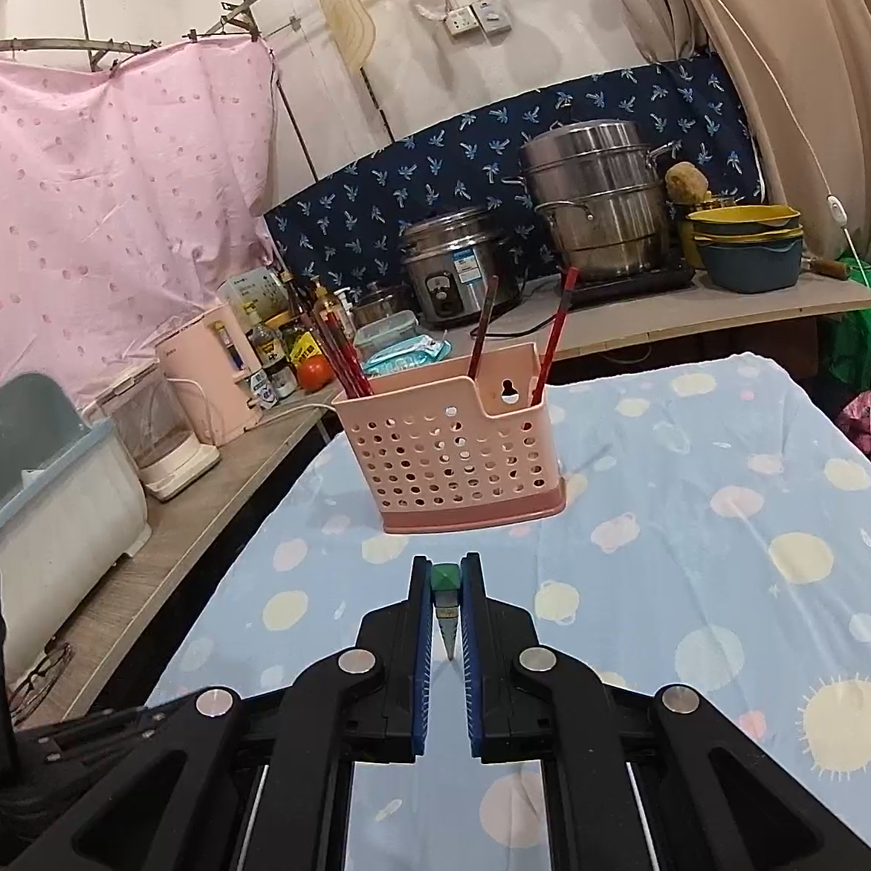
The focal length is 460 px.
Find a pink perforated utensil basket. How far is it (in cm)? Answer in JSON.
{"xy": [451, 452], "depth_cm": 40.0}
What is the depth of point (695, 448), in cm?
41.4
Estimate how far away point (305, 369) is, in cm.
98.2
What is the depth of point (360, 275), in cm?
133.8
